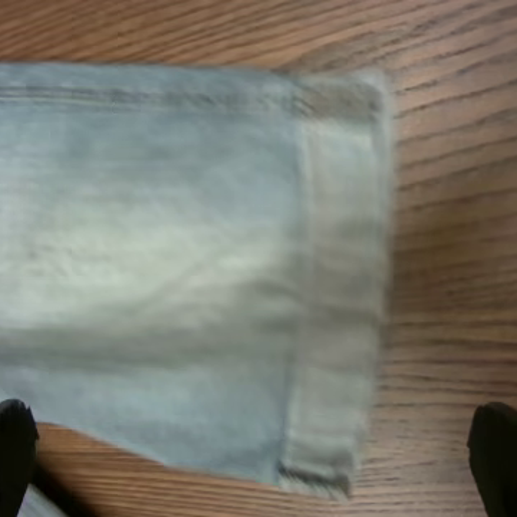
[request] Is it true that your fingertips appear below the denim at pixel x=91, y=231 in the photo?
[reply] Yes.
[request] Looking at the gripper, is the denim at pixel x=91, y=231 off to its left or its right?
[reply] For the denim, it's left.
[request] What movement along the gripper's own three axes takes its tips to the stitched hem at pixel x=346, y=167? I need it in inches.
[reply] Should be 2 inches to the right, 1 inch up and 5 inches forward.
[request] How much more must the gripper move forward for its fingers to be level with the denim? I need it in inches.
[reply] 6 inches from the fingertips.
